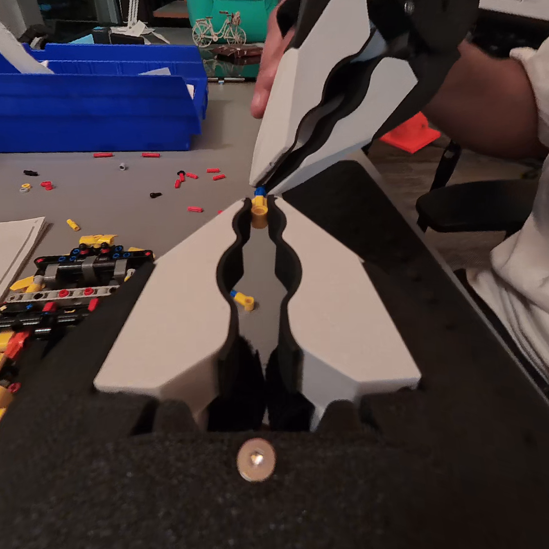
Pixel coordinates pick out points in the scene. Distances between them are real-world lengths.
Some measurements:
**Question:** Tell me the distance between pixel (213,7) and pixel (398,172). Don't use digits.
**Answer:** One hundred thirty-two centimetres

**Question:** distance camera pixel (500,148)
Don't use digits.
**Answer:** Thirty-three centimetres

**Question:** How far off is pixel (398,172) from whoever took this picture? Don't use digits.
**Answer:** One hundred eighty-nine centimetres

